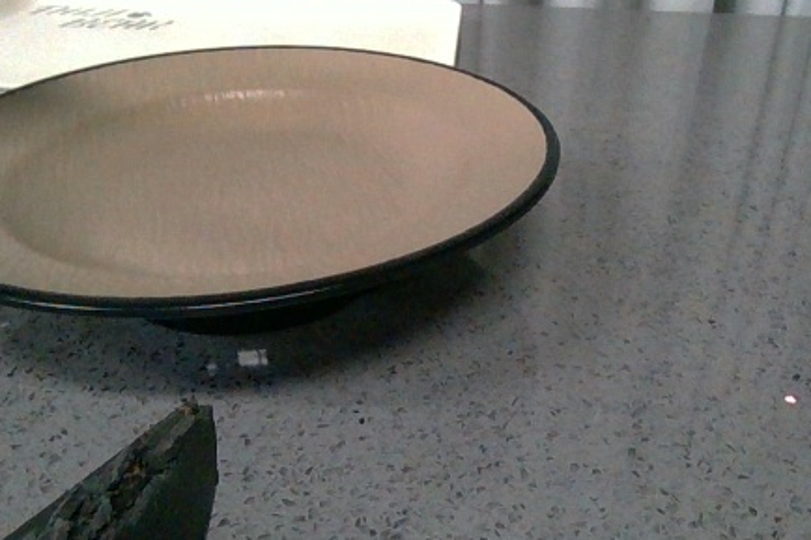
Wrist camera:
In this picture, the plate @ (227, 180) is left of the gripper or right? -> Left.
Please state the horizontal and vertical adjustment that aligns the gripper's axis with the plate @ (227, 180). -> Left by 3.7 in, down by 2.0 in.
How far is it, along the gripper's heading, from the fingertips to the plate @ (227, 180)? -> 7.8 in.
